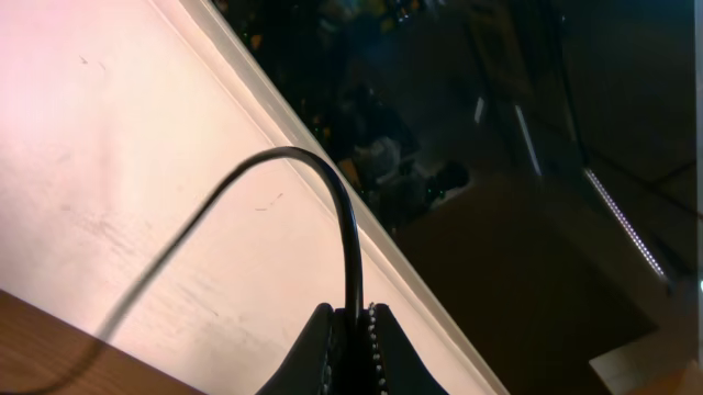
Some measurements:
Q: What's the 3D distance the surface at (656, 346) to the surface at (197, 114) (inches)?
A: It's about 43.2 inches.
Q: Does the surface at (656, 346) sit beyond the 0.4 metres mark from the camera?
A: Yes.
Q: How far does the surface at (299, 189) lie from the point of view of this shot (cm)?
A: Roughly 38.4 centimetres.
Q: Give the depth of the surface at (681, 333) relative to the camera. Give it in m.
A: The depth is 0.841 metres.
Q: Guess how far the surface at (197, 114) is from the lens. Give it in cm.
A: About 32.7 centimetres from the camera.
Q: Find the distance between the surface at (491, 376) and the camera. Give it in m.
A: The surface at (491, 376) sits about 0.708 metres away.
